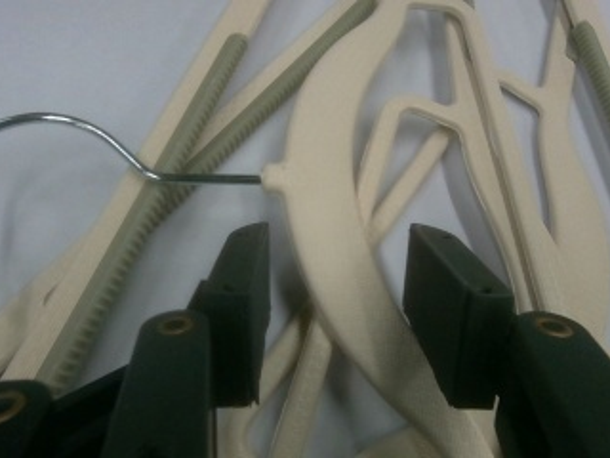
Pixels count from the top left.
[request] camera to the point at (246, 424) distance pls
[reply] around 95 mm
[request] camera to the point at (311, 430) distance pls
[reply] around 97 mm
[request] camera to the point at (509, 224) distance pls
[reply] around 129 mm
[request] camera to the point at (187, 134) distance pls
[reply] around 118 mm
